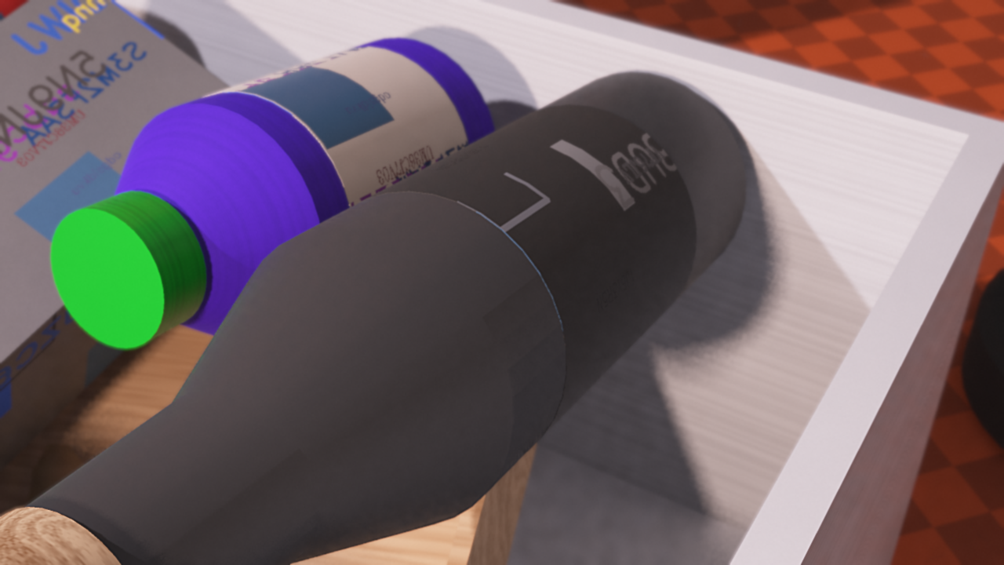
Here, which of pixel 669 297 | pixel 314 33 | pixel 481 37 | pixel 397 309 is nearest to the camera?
pixel 397 309

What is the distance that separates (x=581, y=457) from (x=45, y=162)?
0.208 meters

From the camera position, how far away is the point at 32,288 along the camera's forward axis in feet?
1.038

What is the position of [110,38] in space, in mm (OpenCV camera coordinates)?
(-109, -68, 359)

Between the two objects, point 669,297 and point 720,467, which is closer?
point 669,297

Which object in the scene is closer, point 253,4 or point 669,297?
point 669,297

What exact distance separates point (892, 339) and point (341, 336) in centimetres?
11.1

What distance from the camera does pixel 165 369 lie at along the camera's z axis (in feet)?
1.262

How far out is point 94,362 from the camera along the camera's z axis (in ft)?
1.216

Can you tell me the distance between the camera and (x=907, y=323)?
0.256 metres

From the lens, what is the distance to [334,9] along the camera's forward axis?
1.287 feet

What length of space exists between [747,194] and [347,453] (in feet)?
0.597

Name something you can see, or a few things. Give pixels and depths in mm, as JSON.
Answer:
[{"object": "bottle", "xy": [255, 182], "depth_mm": 272}]

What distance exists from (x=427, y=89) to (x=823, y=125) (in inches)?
3.95

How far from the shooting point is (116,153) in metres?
0.342

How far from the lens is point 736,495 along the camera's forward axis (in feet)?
1.381

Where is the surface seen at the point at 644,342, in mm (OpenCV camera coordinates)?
(44, 19, 404)

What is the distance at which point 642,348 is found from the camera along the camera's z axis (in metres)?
0.405
